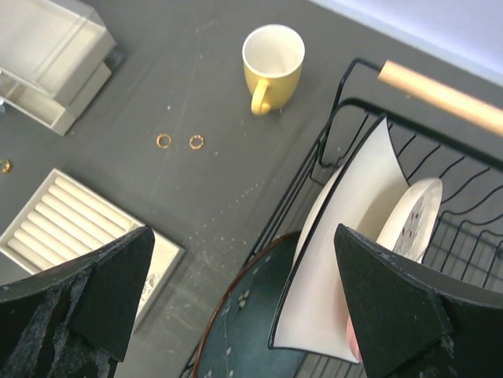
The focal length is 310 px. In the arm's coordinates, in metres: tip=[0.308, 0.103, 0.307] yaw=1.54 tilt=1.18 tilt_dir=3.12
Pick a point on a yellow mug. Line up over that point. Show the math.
Yellow mug: at (273, 49)
Spot straight below the gripper: (249, 257)
Error right in the picture ≈ 0.031 m
Error up in the picture ≈ 0.292 m
Picture right, in the arm's axes = (cos(yaw), sin(yaw)) = (cos(1.54), sin(1.54)) = (0.031, 1.000)
Picture up, in the arm's axes = (-sin(yaw), cos(yaw)) = (-1.000, 0.031)
Move = error right · picture right + error up · picture up = 0.031 · (0.031, 1.000) + 0.292 · (-1.000, 0.031) = (-0.291, 0.040) m
Target = tip + move = (0.308, 0.103) + (-0.291, 0.040) = (0.017, 0.143) m
Length of the move = √((-0.291)² + 0.040²) = 0.294 m
Already lined up (within 0.02 m)? 0.294 ≥ 0.02, so no
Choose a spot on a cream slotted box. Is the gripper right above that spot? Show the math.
Cream slotted box: at (65, 222)
Spot straight below the gripper: (249, 257)
Error right in the picture ≈ -0.270 m
Error up in the picture ≈ 0.065 m
Picture right, in the arm's axes = (cos(yaw), sin(yaw)) = (cos(1.54), sin(1.54)) = (0.031, 1.000)
Picture up, in the arm's axes = (-sin(yaw), cos(yaw)) = (-1.000, 0.031)
Move = error right · picture right + error up · picture up = -0.270 · (0.031, 1.000) + 0.065 · (-1.000, 0.031) = (-0.073, -0.268) m
Target = tip + move = (0.308, 0.103) + (-0.073, -0.268) = (0.235, -0.165) m
Length of the move = √((-0.073)² + (-0.268)²) = 0.278 m
Lined up (within 0.02 m)? 0.278 ≥ 0.02, so no
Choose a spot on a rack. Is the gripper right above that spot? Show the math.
Rack: at (465, 248)
Spot straight below the gripper: (249, 257)
Error right in the picture ≈ 0.295 m
Error up in the picture ≈ 0.025 m
Picture right, in the arm's axes = (cos(yaw), sin(yaw)) = (cos(1.54), sin(1.54)) = (0.031, 1.000)
Picture up, in the arm's axes = (-sin(yaw), cos(yaw)) = (-1.000, 0.031)
Move = error right · picture right + error up · picture up = 0.295 · (0.031, 1.000) + 0.025 · (-1.000, 0.031) = (-0.016, 0.296) m
Target = tip + move = (0.308, 0.103) + (-0.016, 0.296) = (0.292, 0.399) m
Length of the move = √((-0.016)² + 0.296²) = 0.296 m
Lined up (within 0.02 m)? 0.296 ≥ 0.02, so no
